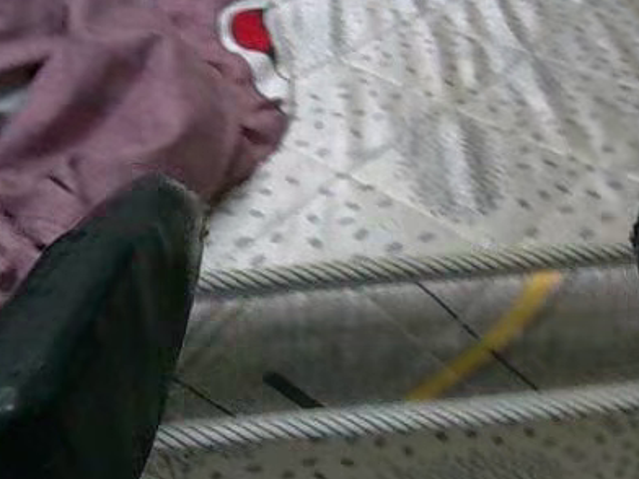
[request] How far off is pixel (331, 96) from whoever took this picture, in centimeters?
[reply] Roughly 41.9 centimeters.
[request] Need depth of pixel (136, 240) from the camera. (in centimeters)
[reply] Depth: 7.8 centimeters.
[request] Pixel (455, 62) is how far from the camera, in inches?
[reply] Pixel (455, 62) sits about 17.9 inches away.
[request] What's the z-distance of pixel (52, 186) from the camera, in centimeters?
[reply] About 28.0 centimeters.
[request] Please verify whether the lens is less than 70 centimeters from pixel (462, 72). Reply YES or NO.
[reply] YES
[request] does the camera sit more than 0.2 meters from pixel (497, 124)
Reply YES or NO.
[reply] YES
